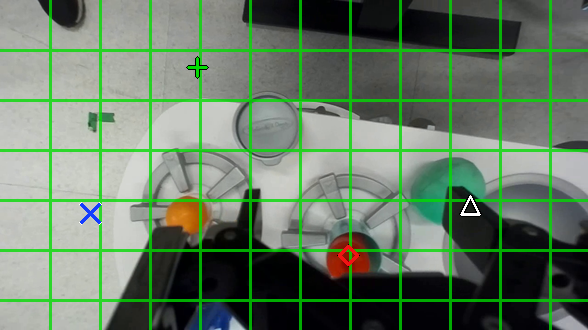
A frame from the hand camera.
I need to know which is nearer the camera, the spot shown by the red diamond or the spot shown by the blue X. The spot shown by the red diamond
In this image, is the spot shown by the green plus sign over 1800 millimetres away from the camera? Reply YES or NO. NO
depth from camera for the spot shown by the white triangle 138 millimetres
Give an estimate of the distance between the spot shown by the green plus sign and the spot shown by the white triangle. 851 millimetres
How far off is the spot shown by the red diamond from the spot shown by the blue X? 881 millimetres
